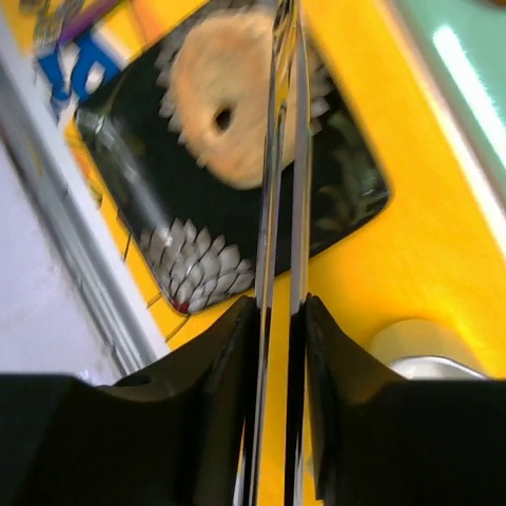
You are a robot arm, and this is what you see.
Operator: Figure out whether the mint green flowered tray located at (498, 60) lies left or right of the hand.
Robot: right
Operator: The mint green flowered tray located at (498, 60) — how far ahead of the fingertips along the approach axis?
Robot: 0.195 m
